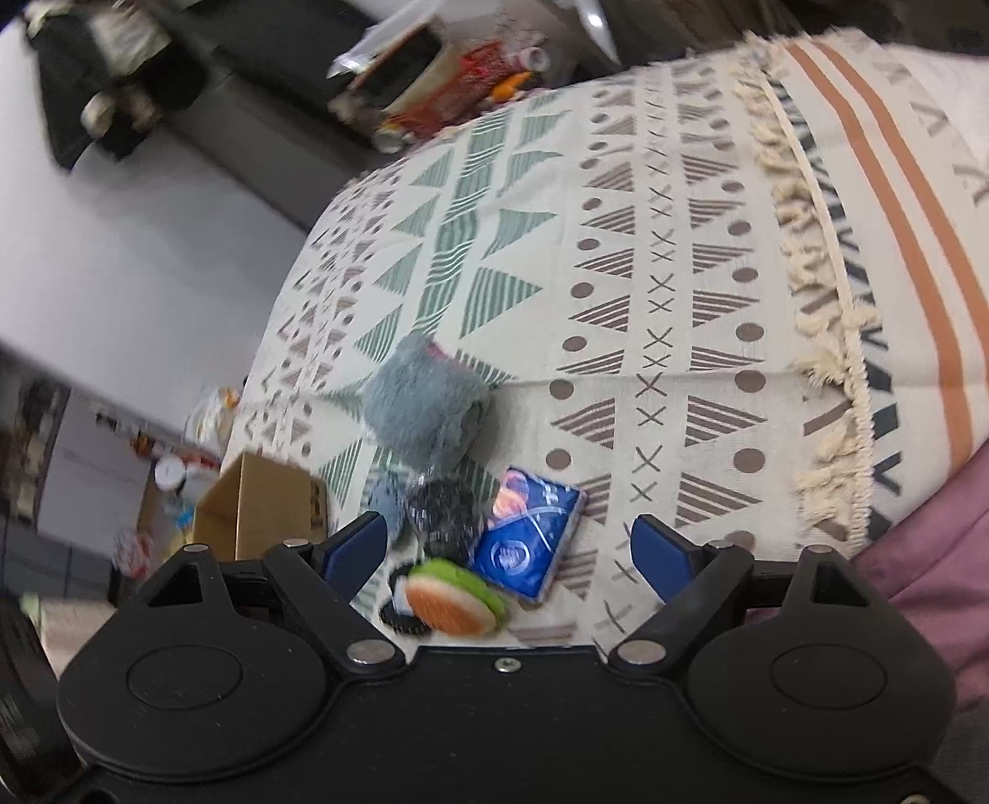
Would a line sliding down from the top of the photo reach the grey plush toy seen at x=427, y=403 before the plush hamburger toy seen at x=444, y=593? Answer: yes
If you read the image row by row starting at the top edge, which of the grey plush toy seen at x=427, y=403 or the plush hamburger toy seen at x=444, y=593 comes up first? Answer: the grey plush toy
